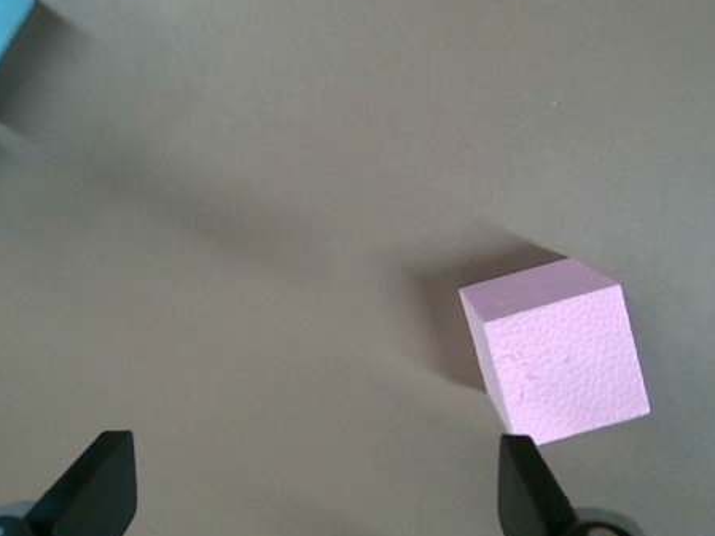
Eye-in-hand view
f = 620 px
- the pink block at <554, 349> range from camera: 0.258 m.
- the point at <112, 317> range from camera: 0.323 m.
- the point at <201, 392> range from camera: 0.331 m.
- the point at <168, 100> range from camera: 0.300 m.
- the point at <461, 19> range from camera: 0.291 m.
